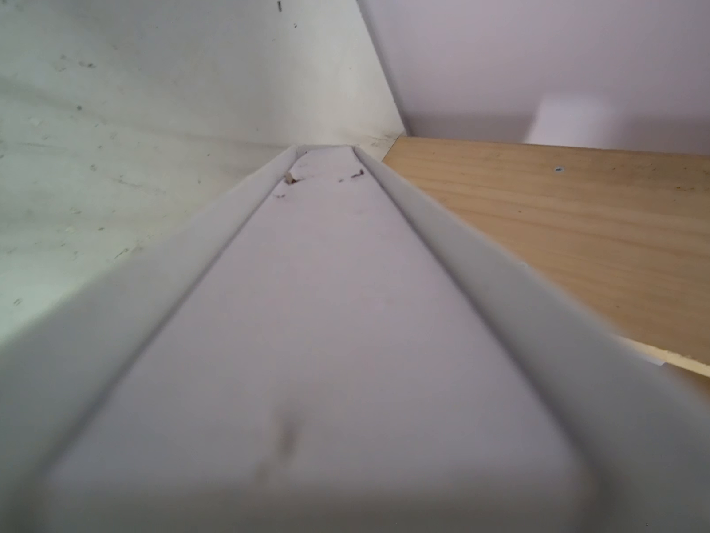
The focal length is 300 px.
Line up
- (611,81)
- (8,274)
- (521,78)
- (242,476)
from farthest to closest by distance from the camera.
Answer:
1. (521,78)
2. (611,81)
3. (8,274)
4. (242,476)

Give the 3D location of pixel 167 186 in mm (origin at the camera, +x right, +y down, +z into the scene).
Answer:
(-136, -54, 202)

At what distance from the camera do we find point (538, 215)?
1.009ft

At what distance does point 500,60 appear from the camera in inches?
14.14

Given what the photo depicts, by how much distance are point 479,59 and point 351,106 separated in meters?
0.16

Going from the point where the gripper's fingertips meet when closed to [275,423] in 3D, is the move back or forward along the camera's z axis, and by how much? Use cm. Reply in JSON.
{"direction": "back", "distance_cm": 3.2}

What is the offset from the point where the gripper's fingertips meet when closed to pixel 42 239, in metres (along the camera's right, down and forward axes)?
(-0.167, -0.064, 0.058)

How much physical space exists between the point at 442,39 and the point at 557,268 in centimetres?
27.3

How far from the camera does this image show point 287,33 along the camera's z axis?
0.25 metres

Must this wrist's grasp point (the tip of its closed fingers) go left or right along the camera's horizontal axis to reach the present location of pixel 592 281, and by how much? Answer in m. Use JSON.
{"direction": "right", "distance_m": 0.198}

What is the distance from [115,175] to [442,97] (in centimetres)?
41.8

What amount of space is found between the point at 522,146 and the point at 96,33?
392 millimetres

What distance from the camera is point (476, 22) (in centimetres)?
32.9

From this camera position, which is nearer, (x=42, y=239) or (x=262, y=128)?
(x=42, y=239)

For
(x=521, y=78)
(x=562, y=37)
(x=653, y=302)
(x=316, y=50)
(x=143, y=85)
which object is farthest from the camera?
(x=521, y=78)

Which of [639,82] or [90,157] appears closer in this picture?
[90,157]

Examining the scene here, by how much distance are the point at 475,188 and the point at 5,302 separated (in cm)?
39.5

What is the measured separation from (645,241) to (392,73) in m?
0.34

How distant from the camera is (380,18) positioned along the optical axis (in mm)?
362

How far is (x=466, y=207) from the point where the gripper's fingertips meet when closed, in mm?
296

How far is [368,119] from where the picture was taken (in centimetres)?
38.4

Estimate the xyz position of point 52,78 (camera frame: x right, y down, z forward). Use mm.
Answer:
(-159, -92, 140)

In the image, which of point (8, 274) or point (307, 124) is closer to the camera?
point (8, 274)

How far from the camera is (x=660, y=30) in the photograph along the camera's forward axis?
28.3cm

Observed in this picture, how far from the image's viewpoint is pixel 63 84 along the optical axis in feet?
0.47

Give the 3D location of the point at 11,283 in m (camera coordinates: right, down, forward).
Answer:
(-0.190, 0.009, 0.146)

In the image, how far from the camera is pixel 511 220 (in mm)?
313
